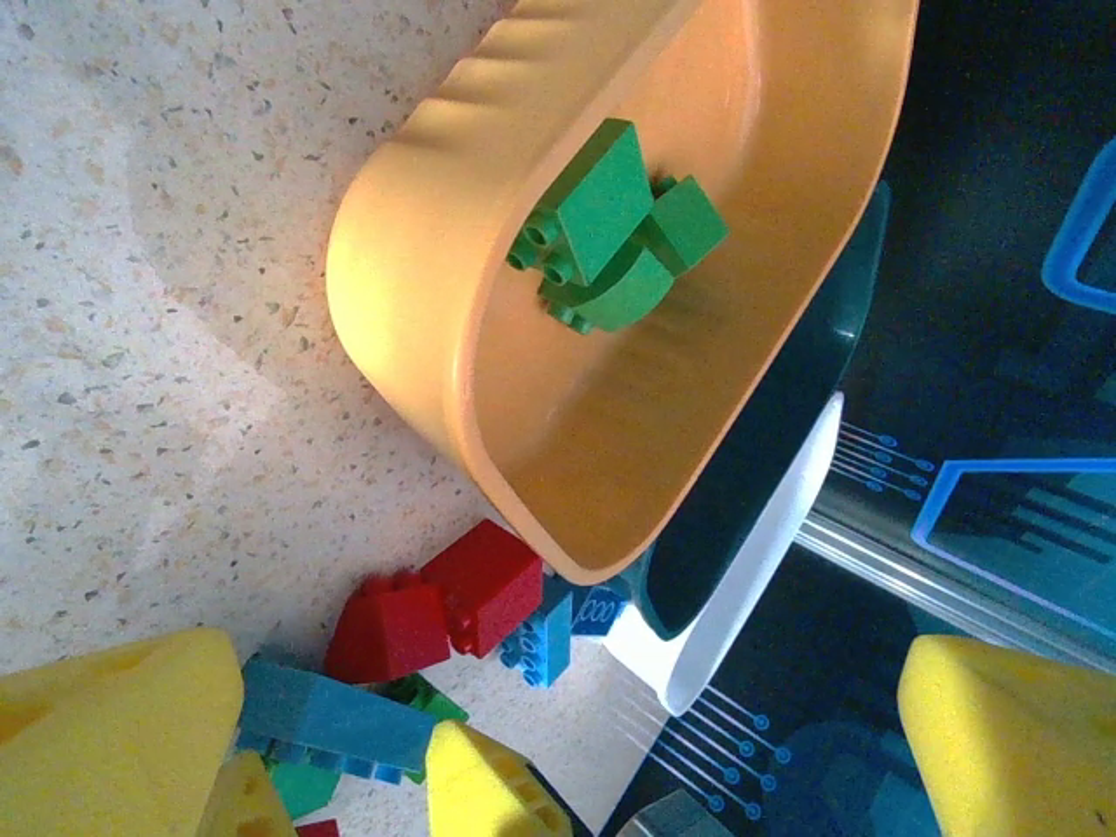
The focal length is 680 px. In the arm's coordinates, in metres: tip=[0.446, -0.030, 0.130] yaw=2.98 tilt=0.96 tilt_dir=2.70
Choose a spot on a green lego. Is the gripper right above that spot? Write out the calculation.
Green lego: pixel (590, 210)
Where the gripper would land: (139, 371)
Offset right in the picture ≈ 0.115 m
Offset up in the picture ≈ 0.007 m
Picture right, in the arm's axes = (cos(yaw), sin(yaw)) = (cos(2.98), sin(2.98)) = (-0.987, 0.161)
Picture up, in the arm's axes = (-sin(yaw), cos(yaw)) = (-0.161, -0.987)
Move = offset right × picture right + offset up × picture up = 0.115 × (-0.987, 0.161) + 0.007 × (-0.161, -0.987) = (-0.115, 0.012) m
Target = tip + move = (0.446, -0.030) + (-0.115, 0.012) = (0.331, -0.018) m
Length of the move = √((-0.115)² + 0.012²) = 0.116 m
Lined up (within 0.02 m)? 0.116 ≥ 0.02, so no
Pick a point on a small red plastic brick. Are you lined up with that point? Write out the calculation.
Small red plastic brick: pixel (490, 574)
Where the gripper would land: (139, 371)
Offset right in the picture ≈ 0.075 m
Offset up in the picture ≈ -0.132 m
Picture right, in the arm's axes = (cos(yaw), sin(yaw)) = (cos(2.98), sin(2.98)) = (-0.987, 0.161)
Picture up, in the arm's axes = (-sin(yaw), cos(yaw)) = (-0.161, -0.987)
Move = offset right × picture right + offset up × picture up = 0.075 × (-0.987, 0.161) + (-0.132) × (-0.161, -0.987) = (-0.053, 0.142) m
Target = tip + move = (0.446, -0.030) + (-0.053, 0.142) = (0.393, 0.112) m
Length of the move = √((-0.053)² + 0.142²) = 0.152 m
Lined up (within 0.02 m)? 0.152 ≥ 0.02, so no
